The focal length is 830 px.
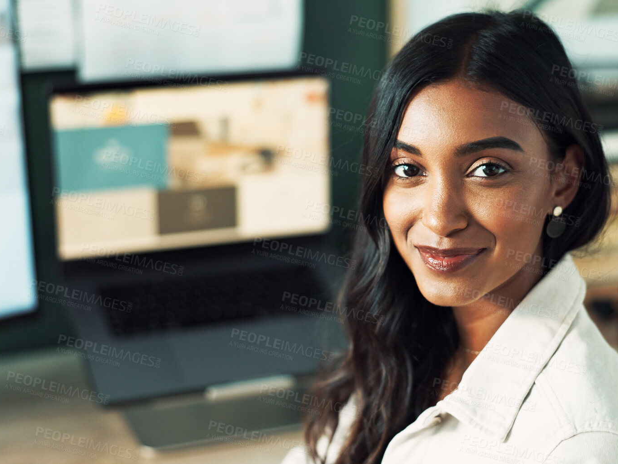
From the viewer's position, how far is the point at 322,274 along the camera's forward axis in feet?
4.51

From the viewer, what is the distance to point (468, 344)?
95cm

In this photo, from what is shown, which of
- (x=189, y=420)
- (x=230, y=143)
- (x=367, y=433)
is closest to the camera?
(x=367, y=433)

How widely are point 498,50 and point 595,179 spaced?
0.18 meters

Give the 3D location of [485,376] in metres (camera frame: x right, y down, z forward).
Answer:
(0.18, 0.14, 0.83)

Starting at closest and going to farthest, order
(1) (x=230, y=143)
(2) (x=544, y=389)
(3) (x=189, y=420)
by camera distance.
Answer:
(2) (x=544, y=389) < (3) (x=189, y=420) < (1) (x=230, y=143)

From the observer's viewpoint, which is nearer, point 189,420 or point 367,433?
point 367,433

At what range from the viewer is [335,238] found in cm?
157

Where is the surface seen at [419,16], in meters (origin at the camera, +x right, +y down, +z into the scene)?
(0.20, -0.39, 1.50)

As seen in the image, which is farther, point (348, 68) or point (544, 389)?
point (348, 68)

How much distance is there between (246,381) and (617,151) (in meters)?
0.79

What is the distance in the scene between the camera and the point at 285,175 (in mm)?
1389

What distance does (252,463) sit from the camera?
3.48 ft

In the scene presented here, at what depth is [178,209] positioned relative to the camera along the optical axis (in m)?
1.35

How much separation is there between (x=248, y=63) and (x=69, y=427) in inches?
25.8

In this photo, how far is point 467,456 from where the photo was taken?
2.61 ft

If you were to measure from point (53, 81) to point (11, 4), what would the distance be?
0.80 feet

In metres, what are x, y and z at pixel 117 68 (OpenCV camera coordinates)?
(-0.31, -0.26, 1.36)

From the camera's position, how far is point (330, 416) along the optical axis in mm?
1043

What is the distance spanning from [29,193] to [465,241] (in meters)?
0.68

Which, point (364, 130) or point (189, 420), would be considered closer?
point (364, 130)

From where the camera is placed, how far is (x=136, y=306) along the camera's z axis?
128 cm

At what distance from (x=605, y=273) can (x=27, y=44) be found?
3.43 feet
